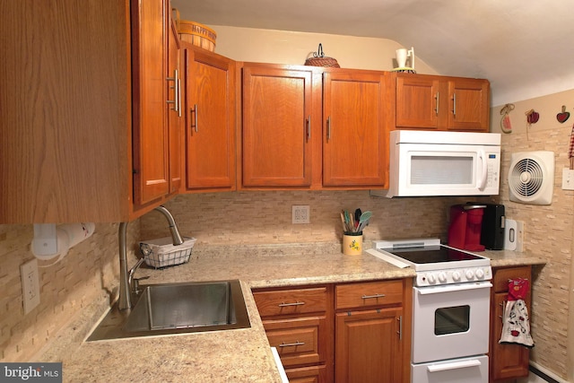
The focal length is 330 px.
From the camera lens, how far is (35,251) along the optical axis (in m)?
0.83

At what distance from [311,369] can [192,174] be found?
3.99ft

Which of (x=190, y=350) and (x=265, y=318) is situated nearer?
(x=190, y=350)

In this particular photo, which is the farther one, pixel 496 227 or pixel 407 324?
pixel 496 227

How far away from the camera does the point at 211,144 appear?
1833 mm

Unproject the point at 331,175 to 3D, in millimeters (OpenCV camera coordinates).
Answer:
(275, -100, 2055)

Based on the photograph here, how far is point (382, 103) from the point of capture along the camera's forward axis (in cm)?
210

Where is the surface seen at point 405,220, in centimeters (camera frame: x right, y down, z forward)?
(90, 22, 251)

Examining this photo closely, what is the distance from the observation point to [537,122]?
2.11 metres

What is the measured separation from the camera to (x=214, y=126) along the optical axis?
184cm

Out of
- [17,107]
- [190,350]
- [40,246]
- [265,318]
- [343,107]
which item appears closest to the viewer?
[17,107]

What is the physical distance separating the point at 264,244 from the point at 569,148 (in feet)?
6.32

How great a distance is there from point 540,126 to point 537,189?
397 mm

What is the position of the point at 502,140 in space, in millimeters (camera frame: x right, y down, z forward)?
(1532, -363, 2359)

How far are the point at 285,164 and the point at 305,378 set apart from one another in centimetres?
118

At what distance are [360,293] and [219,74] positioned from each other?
1.44 metres

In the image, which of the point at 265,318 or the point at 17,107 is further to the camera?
the point at 265,318

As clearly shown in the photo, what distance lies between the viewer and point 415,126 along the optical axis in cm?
216

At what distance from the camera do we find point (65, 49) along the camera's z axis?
666 mm

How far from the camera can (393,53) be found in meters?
2.41

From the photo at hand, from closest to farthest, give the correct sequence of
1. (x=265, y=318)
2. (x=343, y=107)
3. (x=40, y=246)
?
(x=40, y=246) < (x=265, y=318) < (x=343, y=107)

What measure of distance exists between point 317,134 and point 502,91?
4.56 ft

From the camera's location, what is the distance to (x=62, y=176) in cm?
68
